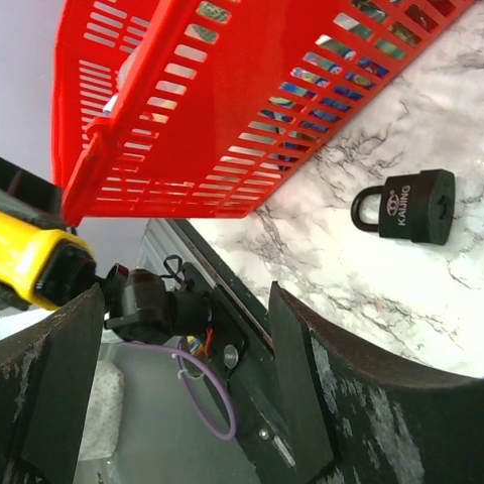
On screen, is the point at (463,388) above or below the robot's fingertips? below
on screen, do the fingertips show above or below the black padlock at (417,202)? below
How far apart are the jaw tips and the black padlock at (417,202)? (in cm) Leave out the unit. 23.1
